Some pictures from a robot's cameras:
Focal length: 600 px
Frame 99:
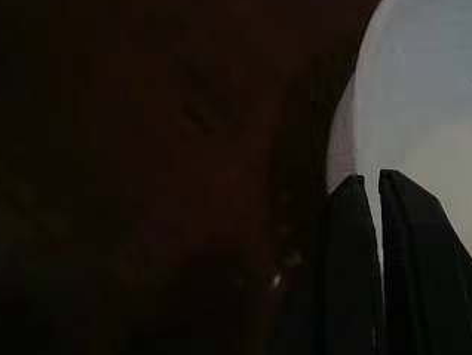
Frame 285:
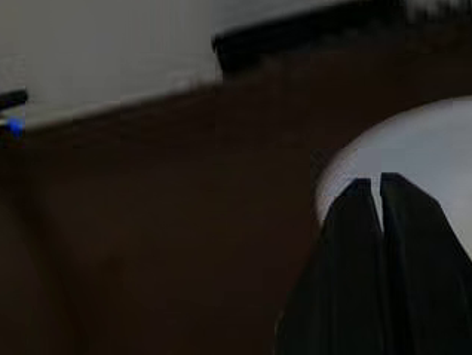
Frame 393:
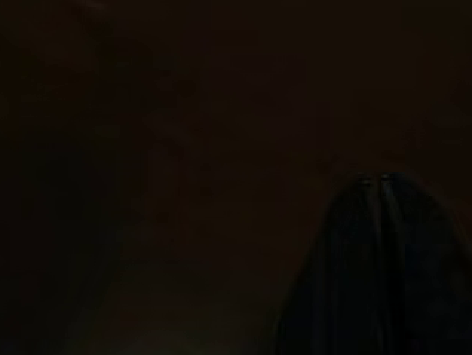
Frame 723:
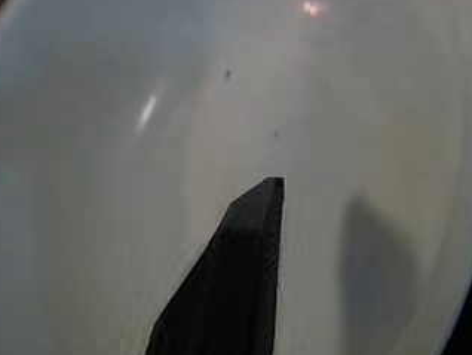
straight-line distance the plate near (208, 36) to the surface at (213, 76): 11 mm
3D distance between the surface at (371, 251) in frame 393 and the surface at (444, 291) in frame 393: 11 mm
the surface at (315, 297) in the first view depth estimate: 76 mm
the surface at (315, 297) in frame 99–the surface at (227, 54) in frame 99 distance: 127 mm
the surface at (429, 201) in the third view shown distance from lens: 90 mm
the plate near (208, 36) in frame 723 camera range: 165 mm
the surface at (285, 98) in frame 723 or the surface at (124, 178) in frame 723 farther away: the surface at (124, 178) in frame 723
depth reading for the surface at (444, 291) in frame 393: 72 mm
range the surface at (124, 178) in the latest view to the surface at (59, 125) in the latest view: 24 mm
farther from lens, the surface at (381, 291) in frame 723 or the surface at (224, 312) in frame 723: the surface at (381, 291) in frame 723
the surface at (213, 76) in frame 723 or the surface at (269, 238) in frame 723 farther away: the surface at (213, 76) in frame 723
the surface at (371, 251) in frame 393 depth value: 80 mm
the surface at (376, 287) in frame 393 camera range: 74 mm
